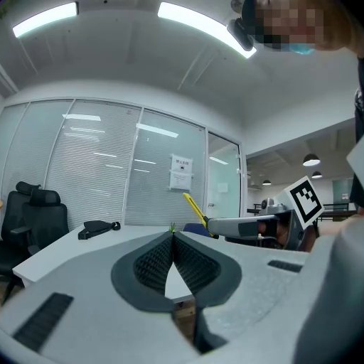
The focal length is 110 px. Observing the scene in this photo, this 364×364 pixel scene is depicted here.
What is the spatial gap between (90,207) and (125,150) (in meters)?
0.787

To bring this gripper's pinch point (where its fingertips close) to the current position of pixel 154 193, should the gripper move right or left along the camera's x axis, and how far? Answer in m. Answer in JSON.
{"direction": "left", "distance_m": 0.329}

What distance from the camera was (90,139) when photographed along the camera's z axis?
3.220 feet

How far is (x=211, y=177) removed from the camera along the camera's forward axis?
171.4 centimetres

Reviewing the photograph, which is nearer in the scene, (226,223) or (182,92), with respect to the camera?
(226,223)

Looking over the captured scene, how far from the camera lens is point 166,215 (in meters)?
1.316

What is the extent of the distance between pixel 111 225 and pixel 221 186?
1700mm

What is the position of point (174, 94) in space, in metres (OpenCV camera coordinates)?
(-0.107, -1.525, 1.546)

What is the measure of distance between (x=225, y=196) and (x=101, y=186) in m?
1.879

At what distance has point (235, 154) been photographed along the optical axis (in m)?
2.095

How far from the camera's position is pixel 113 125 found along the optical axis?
1.117 meters

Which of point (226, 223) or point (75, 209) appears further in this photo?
point (75, 209)

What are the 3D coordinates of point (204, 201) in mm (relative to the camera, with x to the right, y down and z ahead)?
(341, 287, 1562)

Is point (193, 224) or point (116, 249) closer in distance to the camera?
point (116, 249)

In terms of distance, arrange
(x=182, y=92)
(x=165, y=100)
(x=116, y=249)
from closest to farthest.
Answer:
1. (x=116, y=249)
2. (x=165, y=100)
3. (x=182, y=92)

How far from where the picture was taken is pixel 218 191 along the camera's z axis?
69.22 inches

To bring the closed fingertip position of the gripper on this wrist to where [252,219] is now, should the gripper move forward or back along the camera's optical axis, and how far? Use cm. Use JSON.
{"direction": "forward", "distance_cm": 3.6}

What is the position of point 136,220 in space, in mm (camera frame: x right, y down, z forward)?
(-525, 454, 1156)

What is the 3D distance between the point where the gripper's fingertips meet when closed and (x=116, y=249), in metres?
0.064

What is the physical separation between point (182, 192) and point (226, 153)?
1206 millimetres

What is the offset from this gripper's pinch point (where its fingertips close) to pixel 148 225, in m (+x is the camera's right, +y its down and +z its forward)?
(-0.389, 0.484, 1.098)

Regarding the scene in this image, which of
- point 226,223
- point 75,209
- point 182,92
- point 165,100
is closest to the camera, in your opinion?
point 226,223

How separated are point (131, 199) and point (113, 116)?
1.128m

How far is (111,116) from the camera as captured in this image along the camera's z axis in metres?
1.113

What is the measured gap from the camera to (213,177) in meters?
1.740

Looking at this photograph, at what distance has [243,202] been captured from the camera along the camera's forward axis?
195.0 cm

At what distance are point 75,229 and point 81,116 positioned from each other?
1386mm
